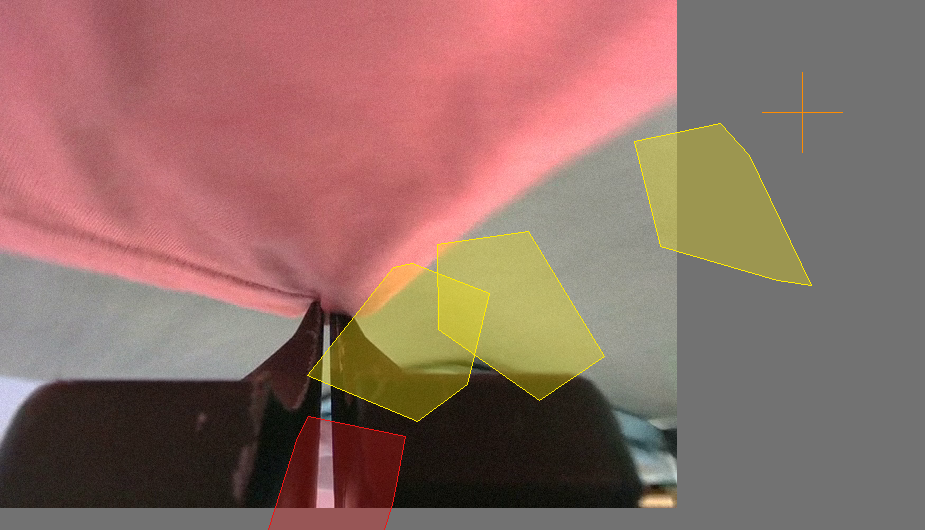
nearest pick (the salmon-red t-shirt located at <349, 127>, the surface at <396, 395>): The surface at <396, 395>
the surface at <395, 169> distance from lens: 0.10 meters
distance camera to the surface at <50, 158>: 0.10 meters
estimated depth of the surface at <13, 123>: 0.09 meters
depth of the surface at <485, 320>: 0.17 meters
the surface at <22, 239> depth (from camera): 0.12 meters
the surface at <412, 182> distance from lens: 0.10 meters
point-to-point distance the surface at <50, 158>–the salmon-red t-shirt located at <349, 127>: 0.07 meters
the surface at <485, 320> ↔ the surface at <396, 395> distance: 0.14 meters
